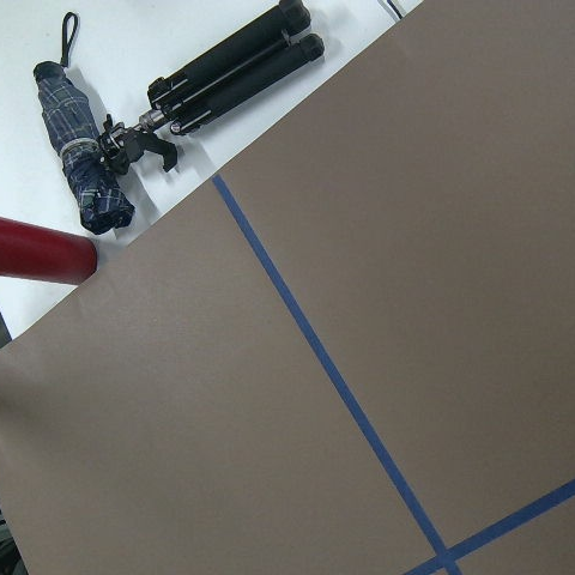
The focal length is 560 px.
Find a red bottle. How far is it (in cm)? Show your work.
Pixel: (6, 246)
Edge pixels: (16, 277), (23, 223)
Size in pixels = √((23 − 16)² + (277 − 223)²) = 54 px
Physical size ≈ 6.1 cm
Distance from the camera = focal length × physical size / size in pixels = 560 × 6.1 / 54 = 63.3 cm
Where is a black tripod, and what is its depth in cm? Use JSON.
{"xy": [235, 65], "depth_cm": 61.9}
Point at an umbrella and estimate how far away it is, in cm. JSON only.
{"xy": [83, 167], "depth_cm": 66.4}
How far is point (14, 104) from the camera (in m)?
0.777
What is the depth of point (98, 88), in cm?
72.9
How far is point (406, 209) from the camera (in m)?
0.481
